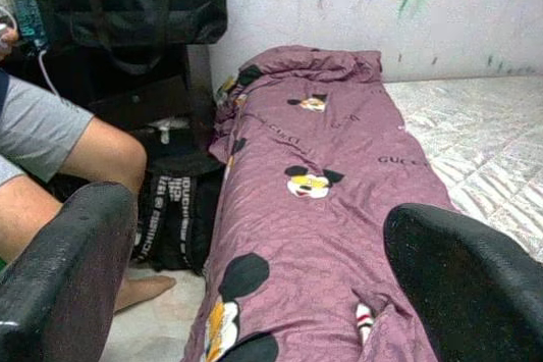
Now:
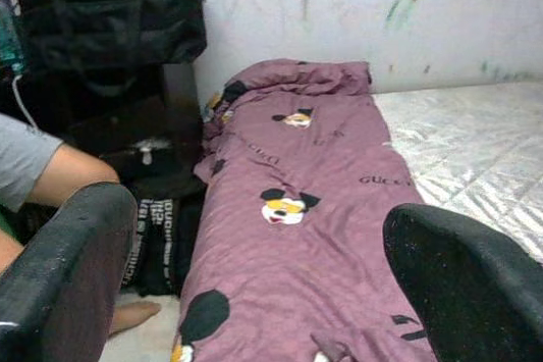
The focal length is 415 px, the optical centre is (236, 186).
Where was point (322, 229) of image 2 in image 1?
[348, 202]
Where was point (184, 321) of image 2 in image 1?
[223, 282]
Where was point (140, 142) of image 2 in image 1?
[158, 121]
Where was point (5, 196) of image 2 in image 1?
[40, 165]
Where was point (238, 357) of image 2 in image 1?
[283, 310]
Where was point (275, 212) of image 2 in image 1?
[301, 187]
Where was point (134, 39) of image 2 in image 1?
[162, 18]
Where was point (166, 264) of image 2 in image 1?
[183, 240]
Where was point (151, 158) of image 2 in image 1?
[168, 137]
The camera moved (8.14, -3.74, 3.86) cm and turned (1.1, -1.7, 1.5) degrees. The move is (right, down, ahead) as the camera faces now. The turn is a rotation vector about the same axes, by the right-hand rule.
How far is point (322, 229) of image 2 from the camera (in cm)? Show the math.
Same point in image 1: (348, 202)
Lens distortion: small
Corrected for the turn = (348, 202) rotated by (-1.1, 1.7, -1.5) degrees = (362, 207)
Disparity in x = 362 - 322 = 40 px
Pixels from centre = 362 - 236 = 126 px
Depth = (focal length * move right - pixels from centre * move ahead) / disparity = (415 * 8.14 - 126 * 3.86) / 40 = (3378.1 - 486.36) / 40 = 2891.74 / 40 = 72.3 cm
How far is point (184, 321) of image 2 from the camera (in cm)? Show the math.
Same point in image 1: (223, 282)
Lens distortion: small
Corrected for the turn = (223, 282) rotated by (-1.1, 1.7, -1.5) degrees = (238, 291)
Disparity in x = 238 - 184 = 54 px
Pixels from centre = 238 - 236 = 2 px
Depth = (focal length * move right - pixels from centre * move ahead) / disparity = (415 * 8.14 - 2 * 3.86) / 54 = (3378.1 - 7.72) / 54 = 3370.38 / 54 = 62.4 cm
